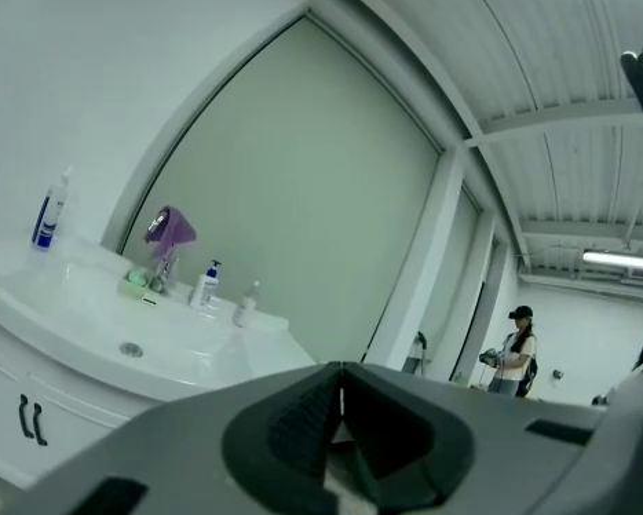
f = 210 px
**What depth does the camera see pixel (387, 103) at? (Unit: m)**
1.329 m

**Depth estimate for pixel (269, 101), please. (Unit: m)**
0.943 m

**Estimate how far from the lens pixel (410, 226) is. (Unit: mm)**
1529 mm

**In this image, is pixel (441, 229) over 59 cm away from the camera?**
Yes

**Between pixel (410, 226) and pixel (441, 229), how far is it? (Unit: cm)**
24.3 cm

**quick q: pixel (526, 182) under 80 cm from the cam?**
No

